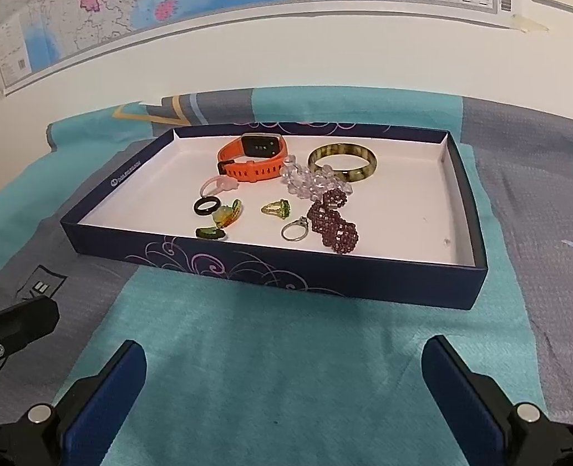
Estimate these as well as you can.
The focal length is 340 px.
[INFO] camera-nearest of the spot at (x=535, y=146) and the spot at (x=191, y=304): The spot at (x=191, y=304)
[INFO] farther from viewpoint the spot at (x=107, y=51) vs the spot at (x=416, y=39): The spot at (x=107, y=51)
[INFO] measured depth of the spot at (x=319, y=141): 32.8 centimetres
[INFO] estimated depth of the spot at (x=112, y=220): 27.5 centimetres
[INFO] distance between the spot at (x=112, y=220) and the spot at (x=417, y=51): 36.8 centimetres
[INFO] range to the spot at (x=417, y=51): 33.1 centimetres
